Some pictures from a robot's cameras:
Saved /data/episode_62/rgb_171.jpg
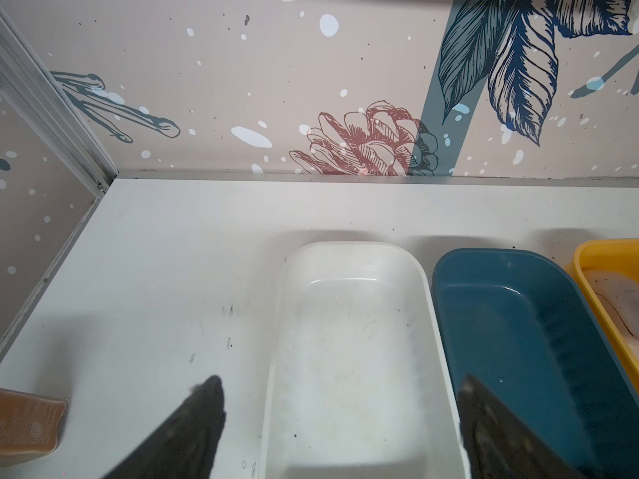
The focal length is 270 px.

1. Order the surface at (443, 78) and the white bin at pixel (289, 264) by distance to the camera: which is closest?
The white bin at pixel (289, 264).
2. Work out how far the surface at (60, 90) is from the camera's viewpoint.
16 inches.
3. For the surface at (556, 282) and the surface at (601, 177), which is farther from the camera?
The surface at (601, 177).
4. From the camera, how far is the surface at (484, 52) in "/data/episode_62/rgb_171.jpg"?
14 inches.
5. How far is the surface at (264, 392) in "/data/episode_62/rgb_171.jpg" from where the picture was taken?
12 inches.
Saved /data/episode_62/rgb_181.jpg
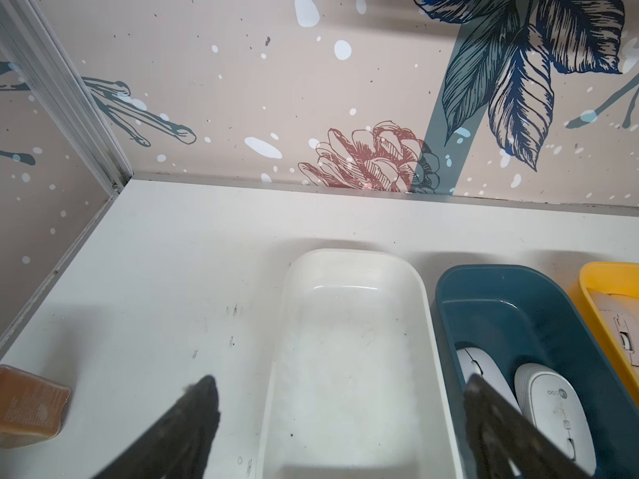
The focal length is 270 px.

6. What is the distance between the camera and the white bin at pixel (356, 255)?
13 inches.
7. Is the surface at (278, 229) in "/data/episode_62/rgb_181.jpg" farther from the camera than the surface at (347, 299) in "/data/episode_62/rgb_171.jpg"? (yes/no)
Yes.
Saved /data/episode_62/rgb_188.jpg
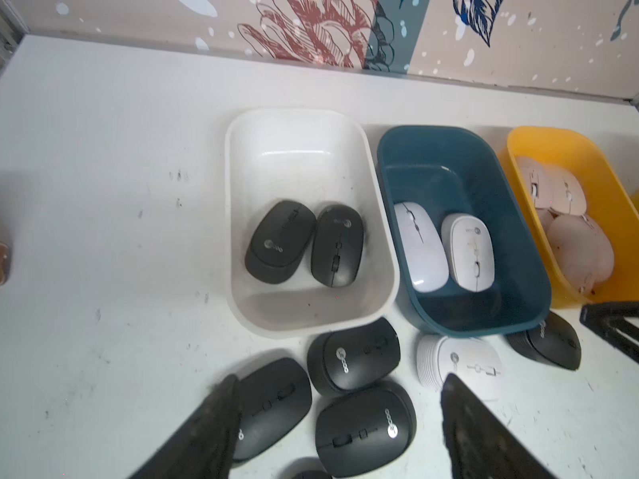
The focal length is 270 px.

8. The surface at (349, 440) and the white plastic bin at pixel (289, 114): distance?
13 inches.
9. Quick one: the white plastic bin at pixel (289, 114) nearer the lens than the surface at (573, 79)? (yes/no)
Yes.
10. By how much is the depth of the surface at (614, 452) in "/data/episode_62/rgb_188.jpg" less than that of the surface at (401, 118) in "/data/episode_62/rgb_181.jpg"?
6 inches.
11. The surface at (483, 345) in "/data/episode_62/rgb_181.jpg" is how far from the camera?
13 inches.
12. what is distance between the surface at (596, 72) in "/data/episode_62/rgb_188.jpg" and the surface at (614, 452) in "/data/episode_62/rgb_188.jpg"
25 inches.
